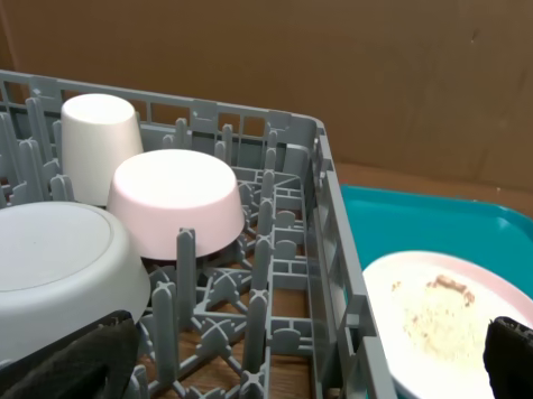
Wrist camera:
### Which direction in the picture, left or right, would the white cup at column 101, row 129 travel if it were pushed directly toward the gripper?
Right

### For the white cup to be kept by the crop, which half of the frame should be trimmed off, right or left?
Right

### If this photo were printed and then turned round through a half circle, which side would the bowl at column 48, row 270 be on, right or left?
Right

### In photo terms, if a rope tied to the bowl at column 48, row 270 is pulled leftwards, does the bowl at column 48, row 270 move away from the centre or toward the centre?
Away from the centre

